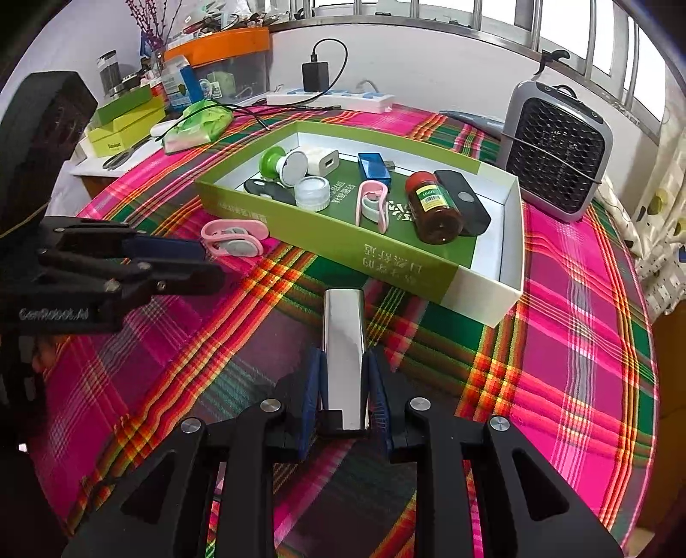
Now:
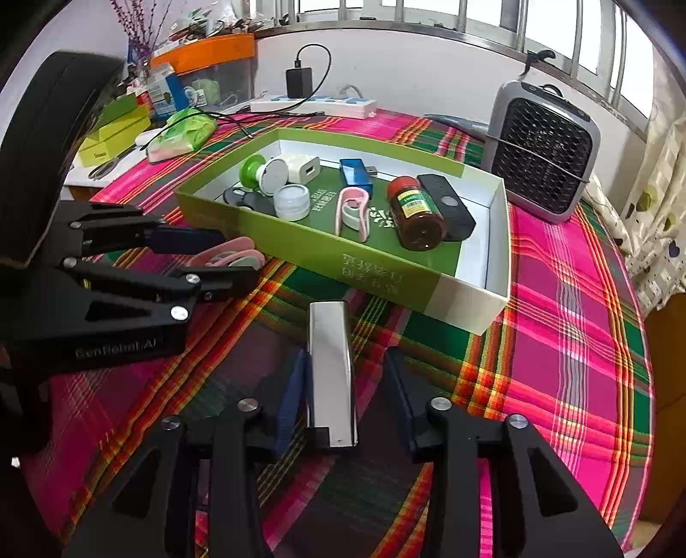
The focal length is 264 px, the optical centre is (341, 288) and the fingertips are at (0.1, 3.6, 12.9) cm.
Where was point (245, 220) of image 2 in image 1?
[267, 210]
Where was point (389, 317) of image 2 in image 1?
[406, 307]
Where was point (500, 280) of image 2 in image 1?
[514, 275]
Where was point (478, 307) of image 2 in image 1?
[492, 300]
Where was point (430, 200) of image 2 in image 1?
[447, 195]
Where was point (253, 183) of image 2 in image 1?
[273, 174]
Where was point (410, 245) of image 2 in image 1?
[427, 239]
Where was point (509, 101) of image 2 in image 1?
[524, 101]
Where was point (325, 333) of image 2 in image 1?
[340, 319]
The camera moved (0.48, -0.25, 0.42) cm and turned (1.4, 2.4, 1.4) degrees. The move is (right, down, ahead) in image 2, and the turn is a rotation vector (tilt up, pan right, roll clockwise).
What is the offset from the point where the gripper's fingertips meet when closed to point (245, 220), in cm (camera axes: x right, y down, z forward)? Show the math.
Match in image 1: (267, 210)
Lens distortion: small
Without the rotation = (267, 210) rotated by (-1.4, -2.4, -1.4) degrees = (254, 218)
Shift in x = 254 - 245 = 9 px, too small to triangulate
Estimated depth ≈ 15.3 cm
Right of the camera ≈ -5.9 cm
Down from the camera ≈ -4.2 cm
Offset = (right, down, depth) - fingertips = (-5.9, -4.2, 15.3) - (0.1, 3.6, 12.9) = (-6.0, -7.8, 2.4) cm
If I closed now, would that point be between the fingertips? no
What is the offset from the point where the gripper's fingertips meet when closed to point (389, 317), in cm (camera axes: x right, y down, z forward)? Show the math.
Match in image 1: (406, 307)
Lens distortion: small
Without the rotation = (406, 307) rotated by (-1.4, -2.4, -1.4) degrees = (395, 312)
Shift in x = 395 - 389 = 6 px, too small to triangulate
Estimated depth ≈ 14.2 cm
Right of the camera = (x - centre x) * depth / focal length = (389 - 341) * 14.2 / 264 = 2.6 cm
Down from the camera = (y - centre y) * depth / focal length = (317 - 288) * 14.2 / 264 = 1.6 cm
Offset = (right, down, depth) - fingertips = (2.6, 1.6, 14.2) - (0.1, 3.6, 12.9) = (2.5, -2.0, 1.3) cm
If I closed now, would that point be between the fingertips? no
